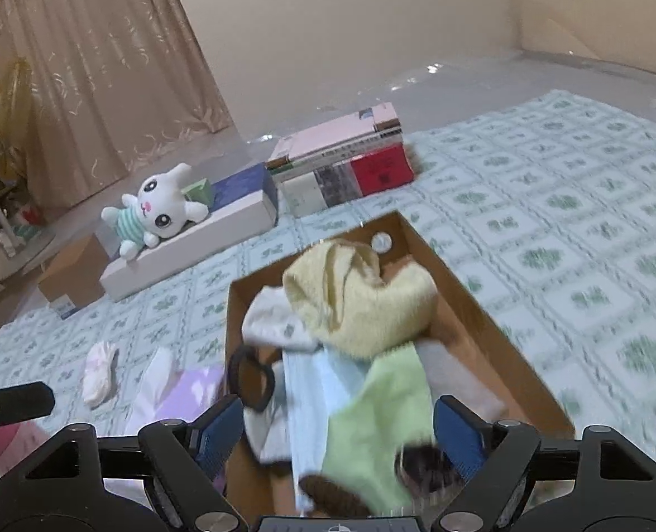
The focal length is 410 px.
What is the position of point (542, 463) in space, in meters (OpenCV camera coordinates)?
(0.048, 0.044, 0.078)

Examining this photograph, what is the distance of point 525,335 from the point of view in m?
0.341

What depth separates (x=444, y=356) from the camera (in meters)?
0.329

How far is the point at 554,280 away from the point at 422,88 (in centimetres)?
105.7

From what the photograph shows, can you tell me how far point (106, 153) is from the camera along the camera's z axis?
2.075 m

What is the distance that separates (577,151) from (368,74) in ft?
3.407

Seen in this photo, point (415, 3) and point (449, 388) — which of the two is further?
point (415, 3)

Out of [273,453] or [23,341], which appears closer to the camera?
[273,453]

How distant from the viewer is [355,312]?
1.161 ft

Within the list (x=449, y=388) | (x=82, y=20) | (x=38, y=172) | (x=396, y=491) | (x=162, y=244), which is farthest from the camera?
(x=38, y=172)

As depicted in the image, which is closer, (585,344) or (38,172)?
(585,344)

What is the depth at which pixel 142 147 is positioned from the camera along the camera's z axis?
2.108m

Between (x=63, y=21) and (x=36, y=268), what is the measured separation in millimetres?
1377

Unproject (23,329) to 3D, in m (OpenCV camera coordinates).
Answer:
(-0.756, 0.139, 0.829)

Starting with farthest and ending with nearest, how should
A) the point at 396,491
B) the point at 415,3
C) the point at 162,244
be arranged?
the point at 415,3, the point at 162,244, the point at 396,491

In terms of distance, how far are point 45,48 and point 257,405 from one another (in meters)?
2.473

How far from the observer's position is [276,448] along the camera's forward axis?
0.307 metres

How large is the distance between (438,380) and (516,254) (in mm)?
209

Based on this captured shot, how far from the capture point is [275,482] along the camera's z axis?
302 millimetres

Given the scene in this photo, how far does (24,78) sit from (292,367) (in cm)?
196.2

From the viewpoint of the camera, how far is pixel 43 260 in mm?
1538

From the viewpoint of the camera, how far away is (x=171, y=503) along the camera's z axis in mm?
60

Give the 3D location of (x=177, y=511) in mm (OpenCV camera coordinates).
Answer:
(-25, 40, 57)
